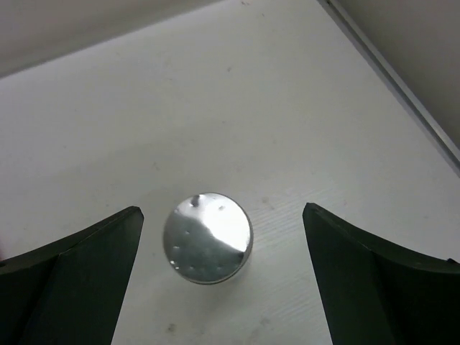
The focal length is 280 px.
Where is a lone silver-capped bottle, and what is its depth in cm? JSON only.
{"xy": [208, 238], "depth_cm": 17.9}
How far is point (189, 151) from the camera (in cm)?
37.0
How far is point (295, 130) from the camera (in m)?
0.373
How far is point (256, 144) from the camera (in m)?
0.368
